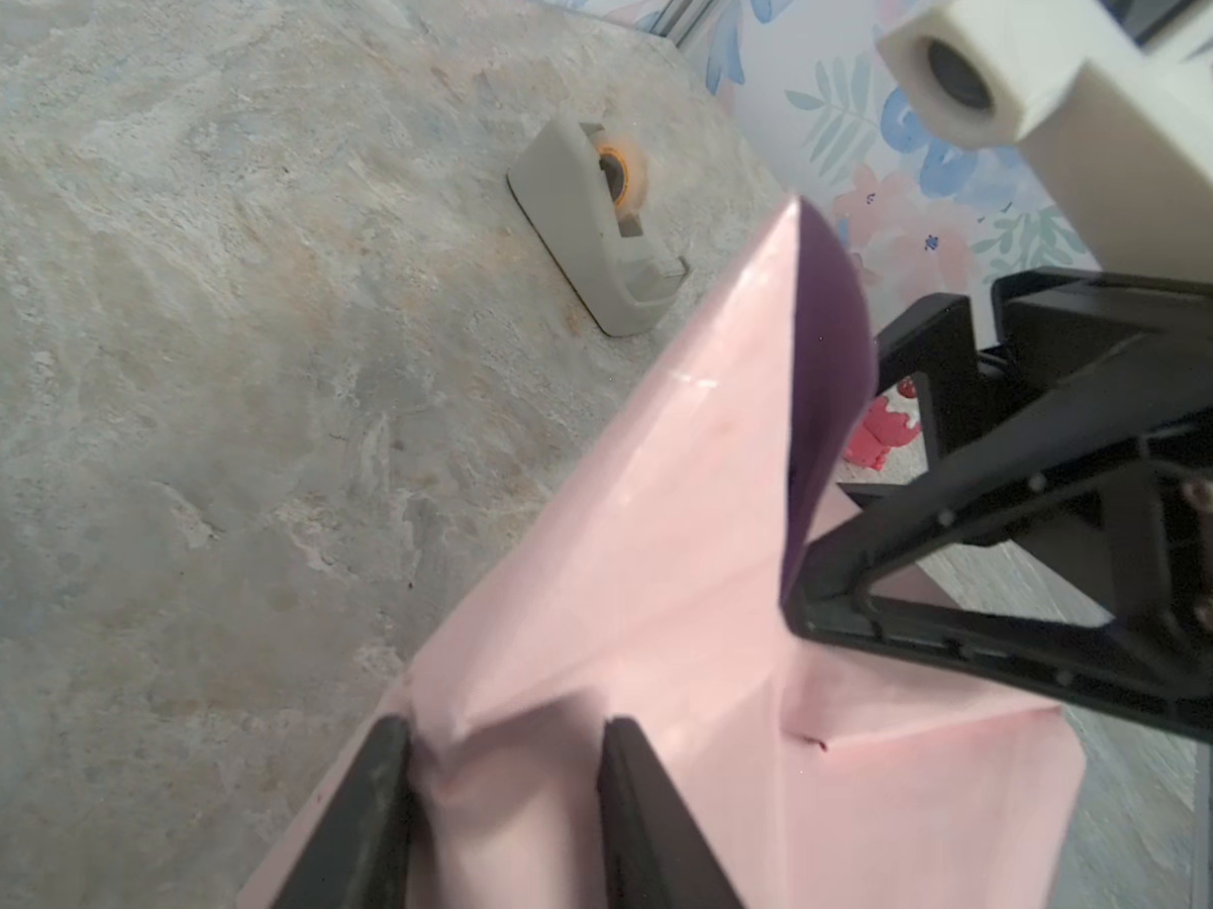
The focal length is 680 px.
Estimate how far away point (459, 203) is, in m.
0.365
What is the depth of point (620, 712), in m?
0.092
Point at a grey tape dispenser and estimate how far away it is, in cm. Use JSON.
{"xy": [593, 225], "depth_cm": 36.5}
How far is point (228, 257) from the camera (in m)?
0.267
